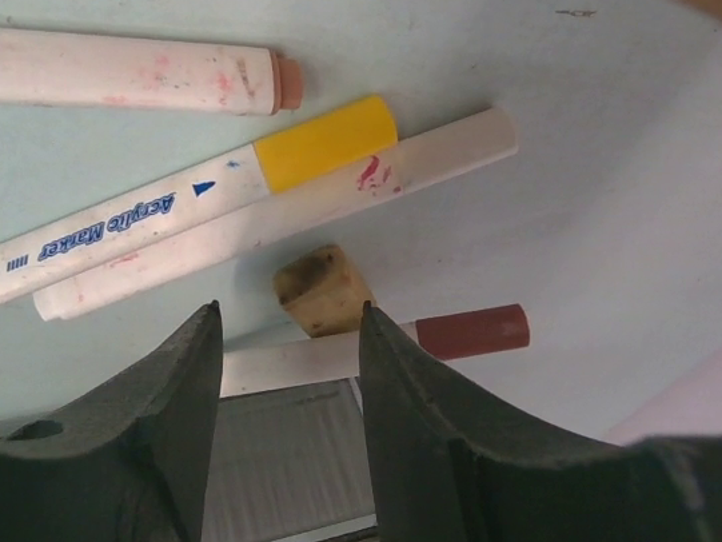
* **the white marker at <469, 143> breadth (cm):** 1
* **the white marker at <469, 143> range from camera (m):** 0.14
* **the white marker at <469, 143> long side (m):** 0.12
